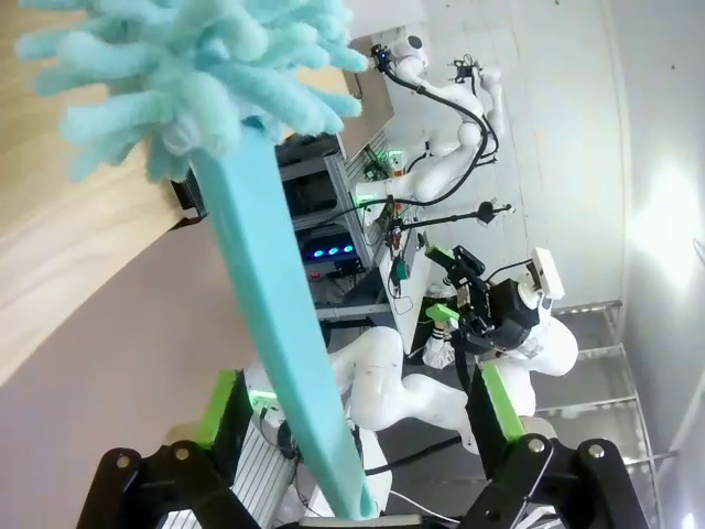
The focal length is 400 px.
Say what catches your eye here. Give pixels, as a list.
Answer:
- teal duster (258, 276)

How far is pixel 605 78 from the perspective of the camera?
237.4 centimetres

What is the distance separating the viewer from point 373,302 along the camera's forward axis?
237.6 cm

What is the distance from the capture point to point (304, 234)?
2.479 meters

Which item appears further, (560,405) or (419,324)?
(560,405)

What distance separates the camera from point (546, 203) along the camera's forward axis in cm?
317.0

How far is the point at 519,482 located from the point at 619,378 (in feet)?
12.090

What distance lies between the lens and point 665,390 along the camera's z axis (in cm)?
230.4

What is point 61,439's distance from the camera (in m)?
0.392

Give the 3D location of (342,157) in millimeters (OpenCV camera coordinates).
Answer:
(-49, -503, 1718)

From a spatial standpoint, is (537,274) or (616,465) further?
(537,274)

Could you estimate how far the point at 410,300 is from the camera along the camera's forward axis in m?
2.229

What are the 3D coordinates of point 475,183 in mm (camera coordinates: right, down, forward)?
(1057, -757, 3298)

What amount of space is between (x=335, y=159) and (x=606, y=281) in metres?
3.102

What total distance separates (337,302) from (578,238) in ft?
7.566

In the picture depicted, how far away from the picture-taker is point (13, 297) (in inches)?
5.12

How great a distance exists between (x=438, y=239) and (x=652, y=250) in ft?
6.481

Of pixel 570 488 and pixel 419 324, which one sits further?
pixel 419 324
